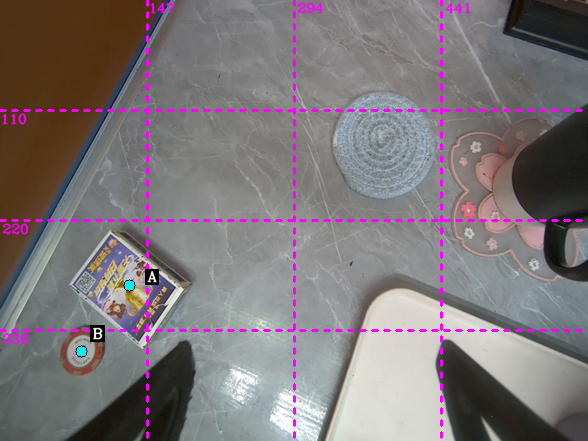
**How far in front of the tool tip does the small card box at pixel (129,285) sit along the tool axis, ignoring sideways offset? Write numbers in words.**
Twelve centimetres

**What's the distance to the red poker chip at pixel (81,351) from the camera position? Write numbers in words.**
Twenty-four centimetres

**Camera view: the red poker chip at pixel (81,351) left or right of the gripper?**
Left

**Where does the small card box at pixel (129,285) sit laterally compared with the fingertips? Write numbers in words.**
Left seventeen centimetres

